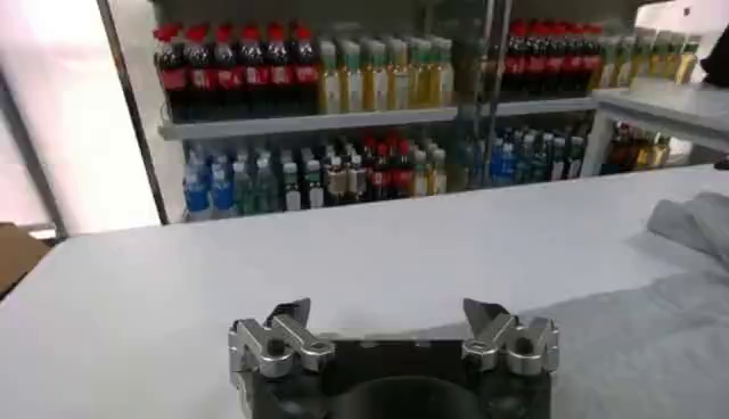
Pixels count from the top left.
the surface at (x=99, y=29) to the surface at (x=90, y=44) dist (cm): 7
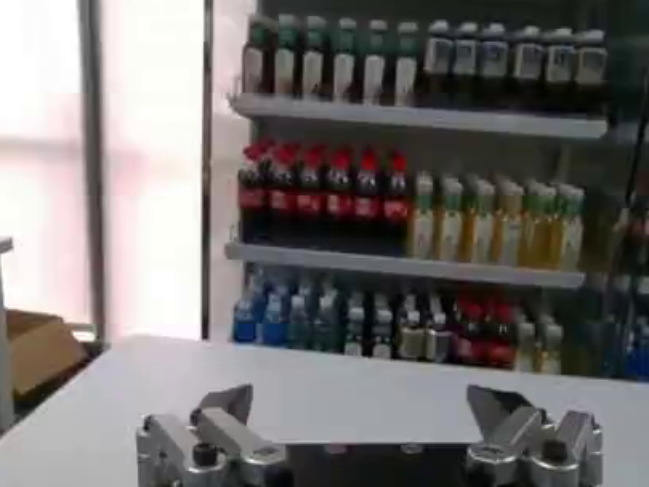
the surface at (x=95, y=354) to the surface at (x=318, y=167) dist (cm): 139
